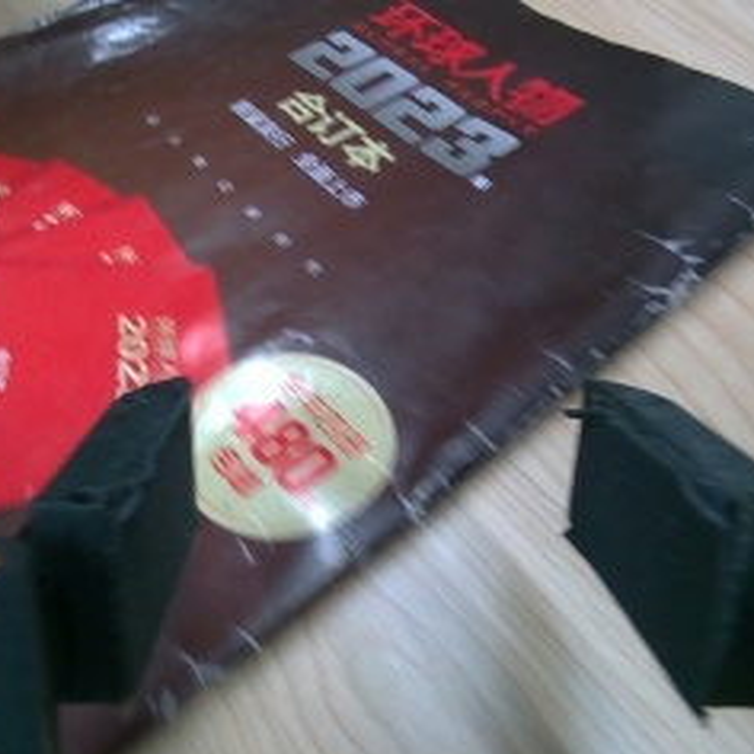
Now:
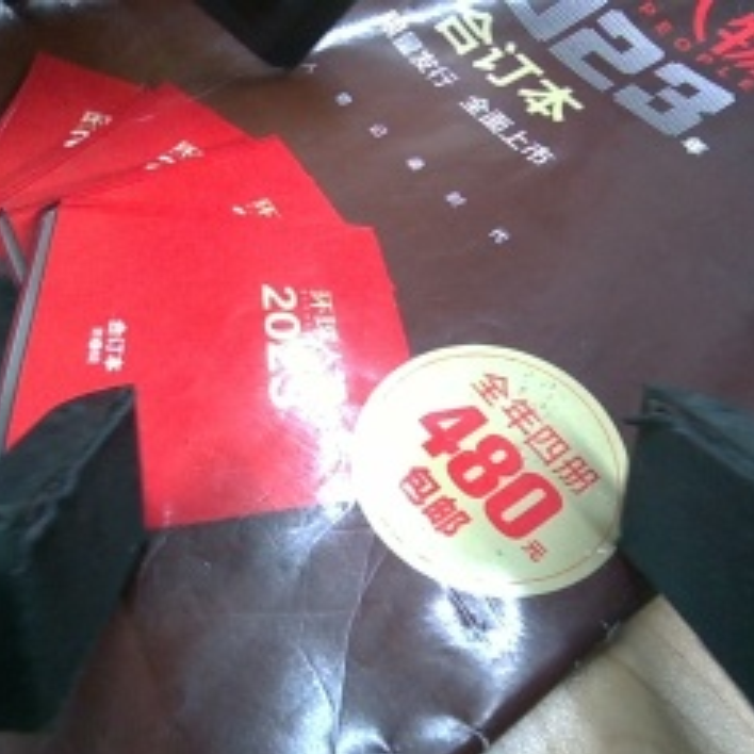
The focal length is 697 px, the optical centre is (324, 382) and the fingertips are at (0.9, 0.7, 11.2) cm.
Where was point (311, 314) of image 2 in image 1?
[157, 338]
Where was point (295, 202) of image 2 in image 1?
[152, 249]
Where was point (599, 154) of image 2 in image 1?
[402, 196]
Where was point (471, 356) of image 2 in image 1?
[280, 362]
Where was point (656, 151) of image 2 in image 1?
[450, 190]
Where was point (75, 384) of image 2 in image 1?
out of view
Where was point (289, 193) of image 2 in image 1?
[148, 242]
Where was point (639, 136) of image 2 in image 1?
[437, 178]
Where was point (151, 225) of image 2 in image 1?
[36, 274]
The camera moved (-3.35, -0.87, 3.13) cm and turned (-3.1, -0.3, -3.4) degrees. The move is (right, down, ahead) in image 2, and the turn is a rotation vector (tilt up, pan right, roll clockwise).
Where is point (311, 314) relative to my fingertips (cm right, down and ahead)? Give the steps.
In image 1: (157, 338)
Lens distortion: small
Without the rotation = (157, 338) rotated by (3.1, 0.3, 3.4) degrees = (164, 290)
Parallax in x = 164 - 311 = -147 px
Pixels from centre = 164 - 324 = -160 px
Depth = (focal length * move right - pixels from centre * move ahead) / parallax = (697 * (-3.35) - (-160) * 3.13) / (-147) = (-2334.95 - (-500.8)) / (-147) = -1834.15 / (-147) = 12.5 cm
Right of the camera = (x - centre x) * depth / focal length = (311 - 324) * 12.5 / 697 = -0.2 cm
Down from the camera = (y - centre y) * depth / focal length = (314 - 382) * 12.5 / 697 = -1.2 cm
Offset = (right, down, depth) - fingertips = (-0.2, -1.2, 12.5) - (0.9, 0.7, 11.2) = (-1.1, -1.9, 1.3) cm
Between the fingers? no
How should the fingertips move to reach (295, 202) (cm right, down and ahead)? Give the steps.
In image 1: (152, 249)
Lens distortion: small
Without the rotation = (152, 249) rotated by (3.1, 0.3, 3.4) degrees = (163, 200)
Parallax in x = 163 - 295 = -132 px
Pixels from centre = 163 - 324 = -161 px
Depth = (focal length * move right - pixels from centre * move ahead) / parallax = (697 * (-3.35) - (-161) * 3.13) / (-132) = (-2334.95 - (-503.93)) / (-132) = -1831.02 / (-132) = 13.9 cm
Right of the camera = (x - centre x) * depth / focal length = (295 - 324) * 13.9 / 697 = -0.6 cm
Down from the camera = (y - centre y) * depth / focal length = (202 - 382) * 13.9 / 697 = -3.6 cm
Offset = (right, down, depth) - fingertips = (-0.6, -3.6, 13.9) - (0.9, 0.7, 11.2) = (-1.5, -4.3, 2.7) cm
Between the fingers? no
